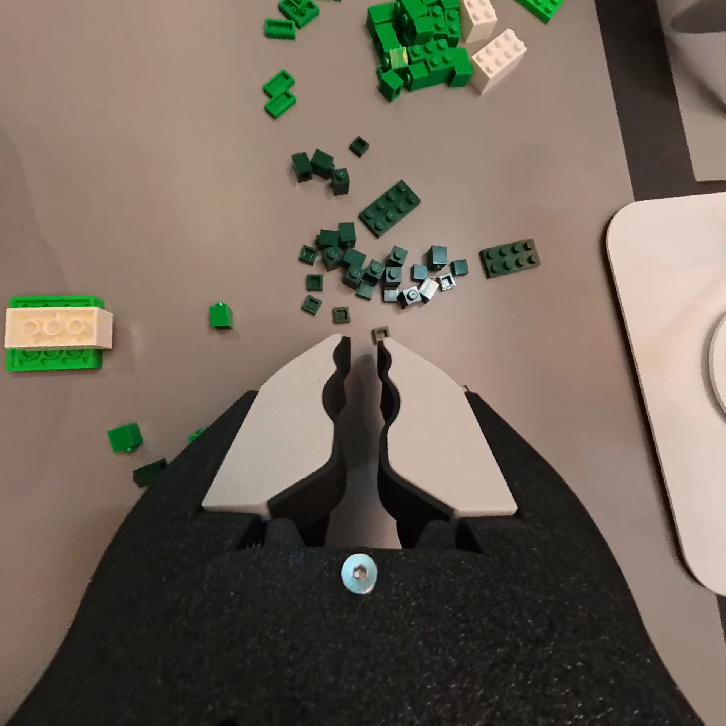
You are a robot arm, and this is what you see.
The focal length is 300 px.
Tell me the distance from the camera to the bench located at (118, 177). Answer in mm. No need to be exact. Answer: 147 mm.
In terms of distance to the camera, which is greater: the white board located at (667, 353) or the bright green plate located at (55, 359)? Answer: The white board.
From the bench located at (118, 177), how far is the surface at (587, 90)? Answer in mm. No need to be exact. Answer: 274 mm.
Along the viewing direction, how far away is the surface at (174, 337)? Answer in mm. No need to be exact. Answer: 144 mm.
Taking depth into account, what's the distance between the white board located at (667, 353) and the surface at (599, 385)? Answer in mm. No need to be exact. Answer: 45 mm.
